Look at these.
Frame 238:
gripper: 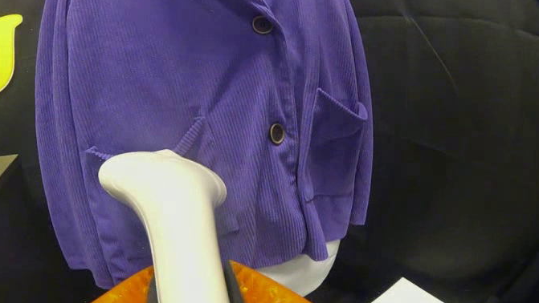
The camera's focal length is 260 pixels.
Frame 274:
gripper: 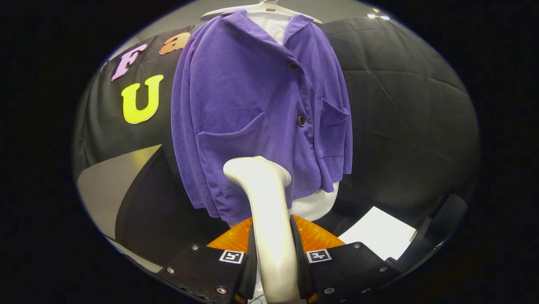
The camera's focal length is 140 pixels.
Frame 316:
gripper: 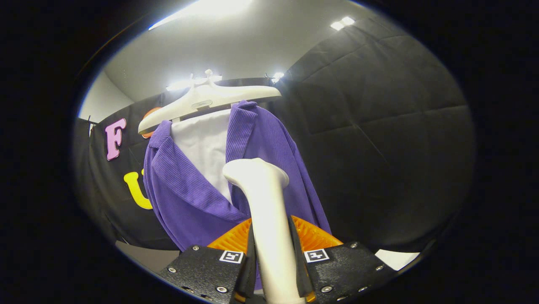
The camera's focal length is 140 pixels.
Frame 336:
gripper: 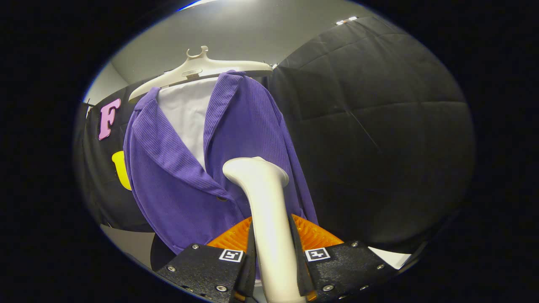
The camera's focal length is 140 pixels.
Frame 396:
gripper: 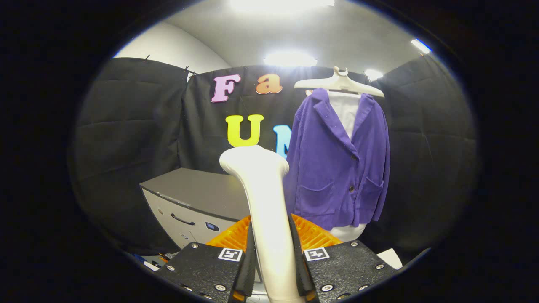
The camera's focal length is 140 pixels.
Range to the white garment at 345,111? 418 millimeters
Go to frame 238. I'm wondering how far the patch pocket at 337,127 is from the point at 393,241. 629 millimeters
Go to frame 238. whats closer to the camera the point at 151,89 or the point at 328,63 The point at 151,89
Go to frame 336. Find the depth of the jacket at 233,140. 217 millimeters
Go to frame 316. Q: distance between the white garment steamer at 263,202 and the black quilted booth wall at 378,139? 541 millimeters
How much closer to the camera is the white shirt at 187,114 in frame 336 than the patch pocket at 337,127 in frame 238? 84 millimeters
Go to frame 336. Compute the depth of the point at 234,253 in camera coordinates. 62 millimeters
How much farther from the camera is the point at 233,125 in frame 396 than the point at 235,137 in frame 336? 824 millimeters
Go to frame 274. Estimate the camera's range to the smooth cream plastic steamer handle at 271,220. 107 millimeters
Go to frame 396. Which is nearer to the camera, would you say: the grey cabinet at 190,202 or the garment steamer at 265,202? The garment steamer
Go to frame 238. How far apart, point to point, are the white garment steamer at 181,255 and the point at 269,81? 200 millimeters
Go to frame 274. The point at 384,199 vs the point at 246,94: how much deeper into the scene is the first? 306 millimeters
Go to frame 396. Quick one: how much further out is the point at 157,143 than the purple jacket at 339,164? 351 millimeters
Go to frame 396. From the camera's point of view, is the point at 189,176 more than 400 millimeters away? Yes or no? Yes
